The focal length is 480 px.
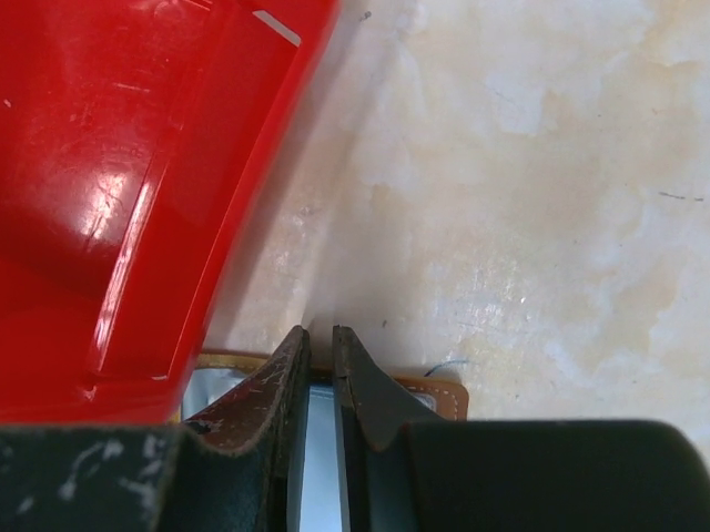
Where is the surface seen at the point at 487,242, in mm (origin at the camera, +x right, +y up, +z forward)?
(39, 7, 145)

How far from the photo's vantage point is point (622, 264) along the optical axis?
0.144 metres

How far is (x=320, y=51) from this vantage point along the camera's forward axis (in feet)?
0.382

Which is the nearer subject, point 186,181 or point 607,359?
point 186,181

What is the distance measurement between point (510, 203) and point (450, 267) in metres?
0.026

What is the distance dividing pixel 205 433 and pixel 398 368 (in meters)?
0.090

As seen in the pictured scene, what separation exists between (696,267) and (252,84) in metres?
0.135

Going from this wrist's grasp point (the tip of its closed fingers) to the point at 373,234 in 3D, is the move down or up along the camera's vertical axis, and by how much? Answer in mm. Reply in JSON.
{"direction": "up", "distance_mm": 31}

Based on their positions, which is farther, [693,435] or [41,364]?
[693,435]

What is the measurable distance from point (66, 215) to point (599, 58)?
16.7cm

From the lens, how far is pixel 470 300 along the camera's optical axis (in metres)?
0.148

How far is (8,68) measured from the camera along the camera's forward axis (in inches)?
5.61

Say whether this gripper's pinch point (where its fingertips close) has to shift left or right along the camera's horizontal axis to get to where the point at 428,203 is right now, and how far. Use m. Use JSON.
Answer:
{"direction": "right", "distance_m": 0.032}

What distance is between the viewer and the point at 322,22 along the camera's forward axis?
11.2cm

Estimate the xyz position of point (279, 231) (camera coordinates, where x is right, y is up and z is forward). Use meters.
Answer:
(-0.024, 0.011, 0.148)

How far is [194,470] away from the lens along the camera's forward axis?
39 millimetres

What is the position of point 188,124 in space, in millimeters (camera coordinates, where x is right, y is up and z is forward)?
(-36, 30, 102)

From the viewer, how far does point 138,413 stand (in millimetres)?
118

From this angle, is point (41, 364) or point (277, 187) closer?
point (41, 364)

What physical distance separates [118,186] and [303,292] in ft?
0.220

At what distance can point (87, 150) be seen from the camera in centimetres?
14.6

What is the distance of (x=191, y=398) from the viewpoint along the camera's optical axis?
0.504ft

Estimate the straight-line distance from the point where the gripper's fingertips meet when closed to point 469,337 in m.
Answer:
0.045

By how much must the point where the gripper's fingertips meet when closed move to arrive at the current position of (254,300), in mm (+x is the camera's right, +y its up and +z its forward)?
(-22, 10, 3)

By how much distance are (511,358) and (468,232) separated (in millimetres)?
42
